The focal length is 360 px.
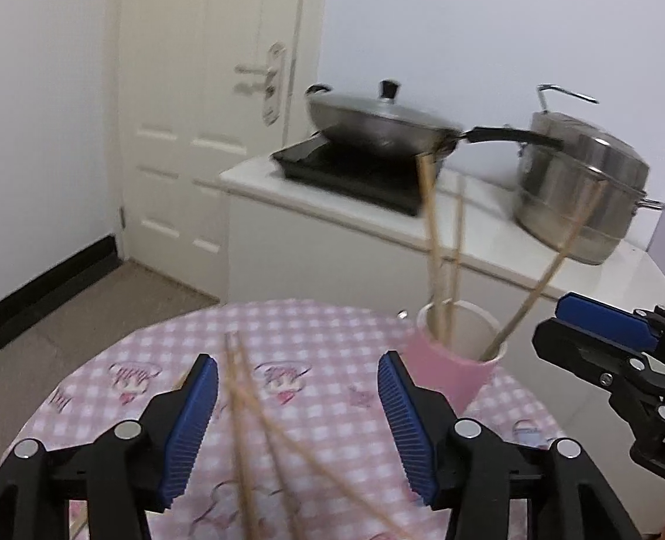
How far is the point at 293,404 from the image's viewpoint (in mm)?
318

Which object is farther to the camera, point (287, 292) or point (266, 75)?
point (266, 75)

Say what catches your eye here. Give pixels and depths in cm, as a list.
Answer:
- steel steamer pot (583, 188): 49.9 cm
- lidded steel wok (378, 125): 55.6 cm
- pink cup (454, 359): 25.2 cm
- round table (101, 369): 29.8 cm

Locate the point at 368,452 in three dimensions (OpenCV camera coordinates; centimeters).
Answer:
(3.4, 15.8, 28.7)

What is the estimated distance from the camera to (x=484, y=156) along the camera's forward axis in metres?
0.86

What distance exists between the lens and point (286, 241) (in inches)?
23.49

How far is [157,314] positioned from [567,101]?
155.7 cm

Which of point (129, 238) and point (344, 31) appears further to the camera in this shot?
point (129, 238)

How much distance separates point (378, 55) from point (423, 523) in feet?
3.15

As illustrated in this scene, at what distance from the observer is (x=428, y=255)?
1.699ft

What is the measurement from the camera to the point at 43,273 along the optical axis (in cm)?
120.0

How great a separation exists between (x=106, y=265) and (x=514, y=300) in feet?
5.54

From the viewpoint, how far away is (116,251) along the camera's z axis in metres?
1.58

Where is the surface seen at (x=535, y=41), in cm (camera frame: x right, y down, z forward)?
(51.5, -55.4, 65.6)

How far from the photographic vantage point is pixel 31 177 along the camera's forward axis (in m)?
1.01

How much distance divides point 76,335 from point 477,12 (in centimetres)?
167.6

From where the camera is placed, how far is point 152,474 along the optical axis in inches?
2.46

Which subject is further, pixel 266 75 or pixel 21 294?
pixel 21 294
